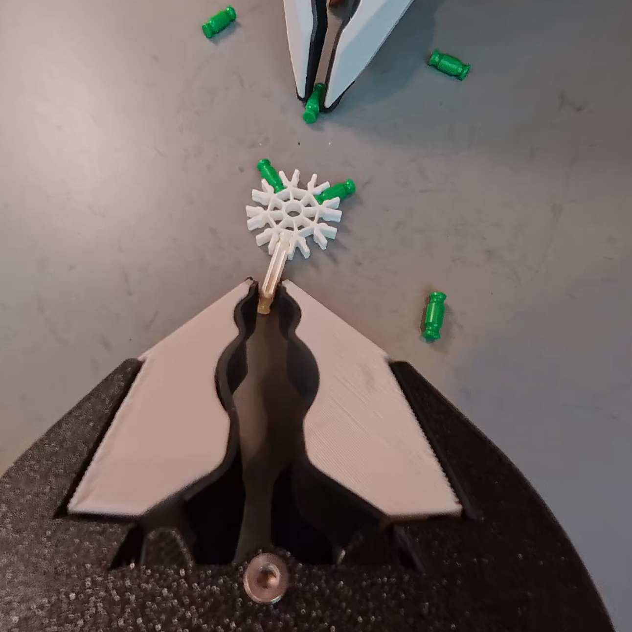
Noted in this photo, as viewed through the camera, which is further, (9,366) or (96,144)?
(96,144)

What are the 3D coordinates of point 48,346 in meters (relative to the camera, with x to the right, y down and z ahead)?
(-0.103, 0.012, 0.140)

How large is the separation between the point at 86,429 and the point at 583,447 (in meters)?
0.157

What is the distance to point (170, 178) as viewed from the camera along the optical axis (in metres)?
0.166

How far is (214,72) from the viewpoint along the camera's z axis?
0.184m

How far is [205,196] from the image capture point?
0.165 m

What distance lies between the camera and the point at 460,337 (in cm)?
15.5

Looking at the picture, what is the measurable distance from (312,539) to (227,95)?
18.7 centimetres

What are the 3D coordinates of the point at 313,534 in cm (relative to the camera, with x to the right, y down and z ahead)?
(-0.2, 7.3, 13.0)

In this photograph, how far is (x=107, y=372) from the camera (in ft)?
0.458

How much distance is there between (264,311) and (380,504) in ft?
0.315

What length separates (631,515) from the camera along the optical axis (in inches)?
5.55

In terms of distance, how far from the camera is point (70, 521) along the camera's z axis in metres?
0.058

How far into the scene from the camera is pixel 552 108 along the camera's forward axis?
0.189 meters

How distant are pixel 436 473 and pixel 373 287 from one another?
94 millimetres

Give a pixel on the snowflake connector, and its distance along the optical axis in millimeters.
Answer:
(293, 213), 163 millimeters
